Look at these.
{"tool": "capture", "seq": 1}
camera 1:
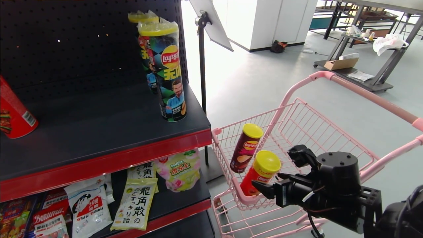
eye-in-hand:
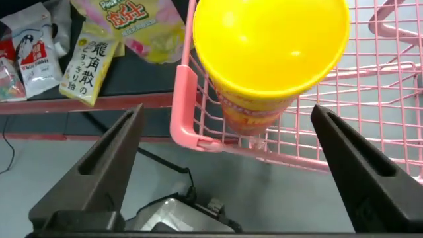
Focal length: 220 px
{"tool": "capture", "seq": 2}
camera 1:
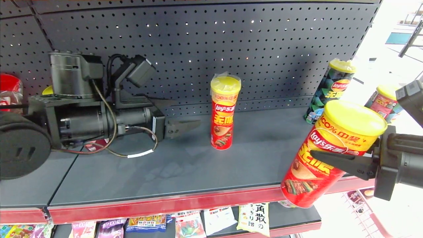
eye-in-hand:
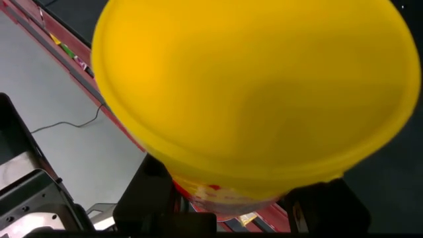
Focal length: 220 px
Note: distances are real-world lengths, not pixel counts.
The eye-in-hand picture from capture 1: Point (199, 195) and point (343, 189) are 88.6 centimetres apart.
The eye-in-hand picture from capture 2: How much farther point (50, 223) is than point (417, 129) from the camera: 9.0 centimetres.
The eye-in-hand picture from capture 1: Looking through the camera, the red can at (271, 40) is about 8.9 centimetres away.
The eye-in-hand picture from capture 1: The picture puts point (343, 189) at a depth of 9.1 centimetres.
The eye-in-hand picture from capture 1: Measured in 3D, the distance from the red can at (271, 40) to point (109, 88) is 50.2 centimetres.
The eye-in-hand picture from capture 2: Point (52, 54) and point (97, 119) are 71.0 centimetres apart.
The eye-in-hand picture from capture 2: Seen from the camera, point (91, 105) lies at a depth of 143.9 centimetres.
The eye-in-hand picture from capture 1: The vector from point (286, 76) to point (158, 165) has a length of 97.3 centimetres.
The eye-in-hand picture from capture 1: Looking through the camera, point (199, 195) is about 92.1 centimetres away.
